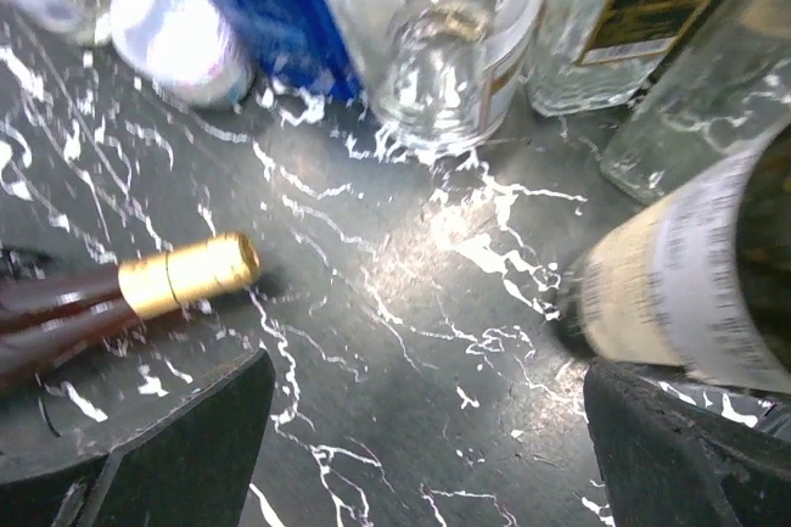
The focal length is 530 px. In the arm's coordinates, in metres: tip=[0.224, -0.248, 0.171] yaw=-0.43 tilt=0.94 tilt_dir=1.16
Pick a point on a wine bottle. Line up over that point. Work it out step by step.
Wine bottle: at (6, 328)
Going straight down, the gripper lands at: (433, 344)
Offset right in the image ≈ -0.206 m
Offset up in the image ≈ 0.008 m
Image right, in the arm's axes = (cos(yaw), sin(yaw)) = (cos(-0.43), sin(-0.43)) = (0.909, -0.417)
Image up, in the arm's axes = (-sin(yaw), cos(yaw)) = (0.417, 0.909)
Move = offset right × image right + offset up × image up = -0.206 × (0.909, -0.417) + 0.008 × (0.417, 0.909) = (-0.184, 0.093) m
New position = tip + move = (0.224, -0.248) + (-0.184, 0.093) = (0.040, -0.155) m
Length of the move = √((-0.184)² + 0.093²) = 0.206 m
Lined up before the move (within 0.02 m)? 0.206 ≥ 0.02, so no
